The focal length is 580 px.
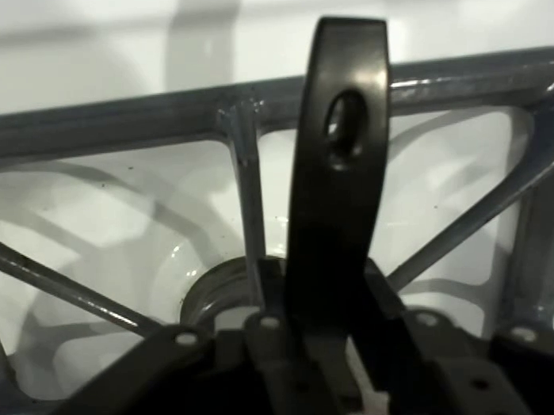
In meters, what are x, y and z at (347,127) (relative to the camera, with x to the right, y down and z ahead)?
(0.015, -0.017, 0.127)

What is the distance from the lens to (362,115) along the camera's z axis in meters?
0.124

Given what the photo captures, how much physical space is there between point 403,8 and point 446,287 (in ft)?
0.478

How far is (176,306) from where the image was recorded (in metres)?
0.273

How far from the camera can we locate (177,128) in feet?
0.660

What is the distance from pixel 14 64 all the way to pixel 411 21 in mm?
133

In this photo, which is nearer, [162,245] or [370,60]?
[370,60]

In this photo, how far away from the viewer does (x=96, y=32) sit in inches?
7.30

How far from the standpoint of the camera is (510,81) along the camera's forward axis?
21.4 cm

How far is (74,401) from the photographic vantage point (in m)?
0.097

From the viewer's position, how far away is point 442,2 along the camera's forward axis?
0.664 feet

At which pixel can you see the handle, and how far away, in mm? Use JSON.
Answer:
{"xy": [341, 199], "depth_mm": 133}

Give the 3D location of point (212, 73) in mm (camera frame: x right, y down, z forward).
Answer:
(-22, -46, 200)

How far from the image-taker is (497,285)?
29.0 centimetres

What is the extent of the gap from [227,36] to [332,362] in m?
0.111

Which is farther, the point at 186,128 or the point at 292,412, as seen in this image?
the point at 186,128

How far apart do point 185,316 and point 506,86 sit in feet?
0.515

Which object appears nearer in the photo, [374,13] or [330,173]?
[330,173]
